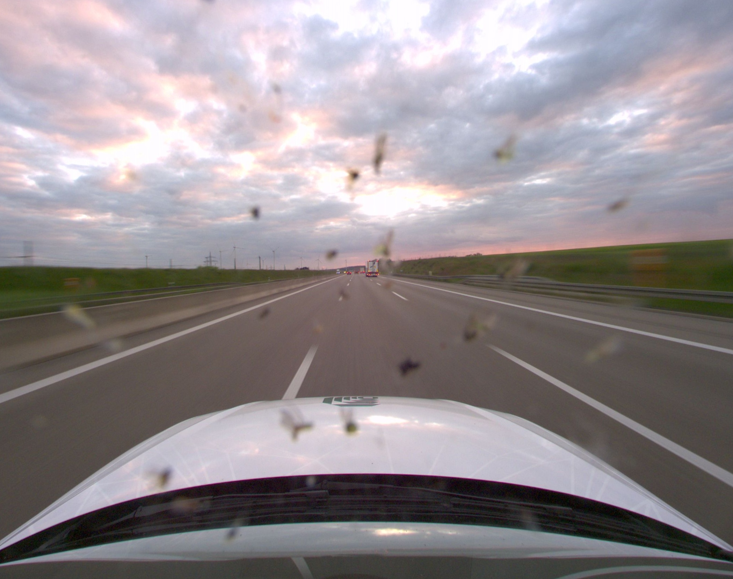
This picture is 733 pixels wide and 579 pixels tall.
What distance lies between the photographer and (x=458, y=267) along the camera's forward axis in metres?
49.5

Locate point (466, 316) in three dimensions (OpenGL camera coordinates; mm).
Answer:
(3164, -829, -11204)

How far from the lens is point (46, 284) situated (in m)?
29.5

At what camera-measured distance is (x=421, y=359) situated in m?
5.87

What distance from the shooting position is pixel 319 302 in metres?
16.8

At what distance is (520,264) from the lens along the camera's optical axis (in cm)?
3141

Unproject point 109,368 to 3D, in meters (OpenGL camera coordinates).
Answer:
(-4.18, -1.27, -5.33)

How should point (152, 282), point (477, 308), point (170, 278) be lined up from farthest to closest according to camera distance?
point (170, 278)
point (152, 282)
point (477, 308)

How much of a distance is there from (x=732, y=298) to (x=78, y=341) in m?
16.0

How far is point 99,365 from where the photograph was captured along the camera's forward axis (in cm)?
553

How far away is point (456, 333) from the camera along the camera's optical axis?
8.13m

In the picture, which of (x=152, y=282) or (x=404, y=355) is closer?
(x=404, y=355)

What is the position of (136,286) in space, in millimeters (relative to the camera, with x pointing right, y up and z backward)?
(-29098, 386, -41101)

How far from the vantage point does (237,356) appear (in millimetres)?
6113

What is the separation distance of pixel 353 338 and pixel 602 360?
451 cm

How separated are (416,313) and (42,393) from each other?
9.76 m

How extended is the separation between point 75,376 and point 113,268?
48.5 m

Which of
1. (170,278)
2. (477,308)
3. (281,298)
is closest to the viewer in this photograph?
(477,308)

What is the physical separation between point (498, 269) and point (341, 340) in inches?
1172

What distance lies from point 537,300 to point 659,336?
843cm

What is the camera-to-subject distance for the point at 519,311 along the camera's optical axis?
12276 mm

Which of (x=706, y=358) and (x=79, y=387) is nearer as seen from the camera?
(x=79, y=387)

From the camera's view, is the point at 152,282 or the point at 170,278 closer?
the point at 152,282
